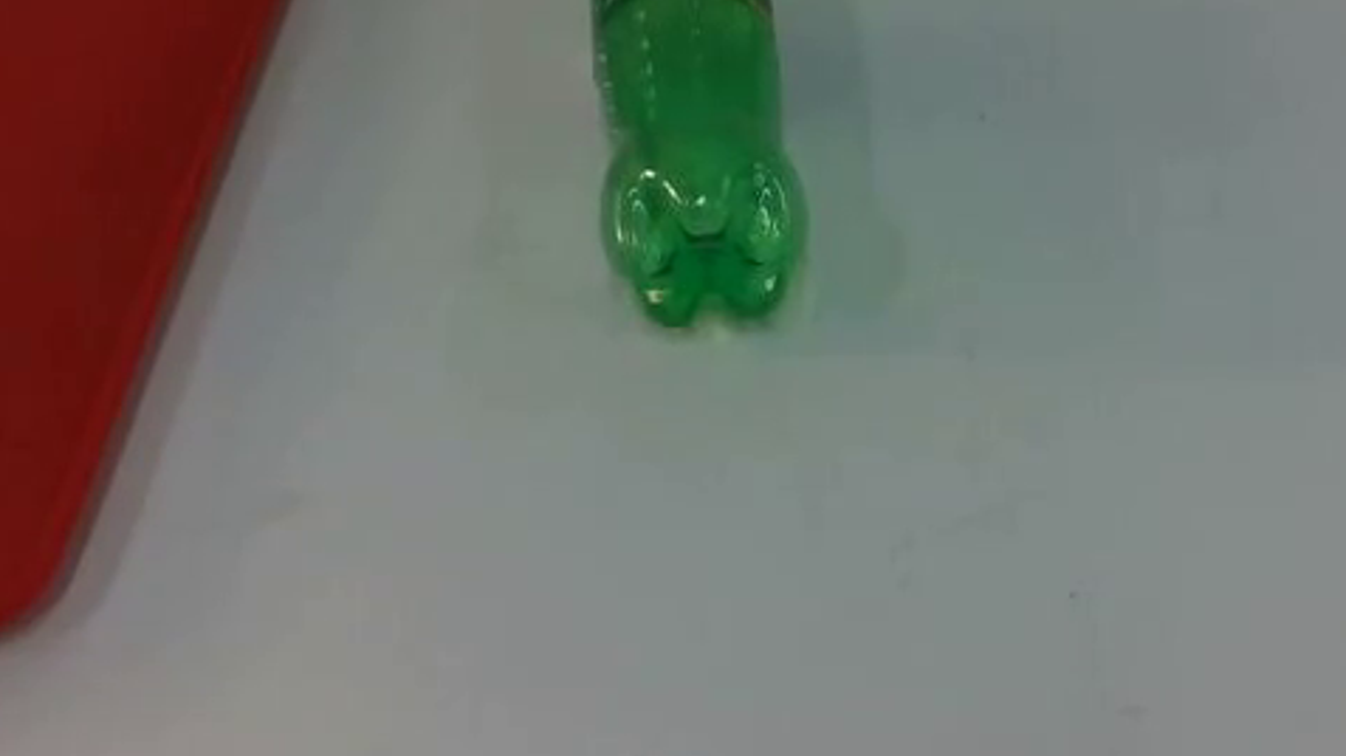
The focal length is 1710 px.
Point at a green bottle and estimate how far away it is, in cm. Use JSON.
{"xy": [701, 187], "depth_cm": 49.9}
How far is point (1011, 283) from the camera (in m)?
0.533
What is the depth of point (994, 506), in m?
0.478
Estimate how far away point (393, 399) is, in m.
0.511
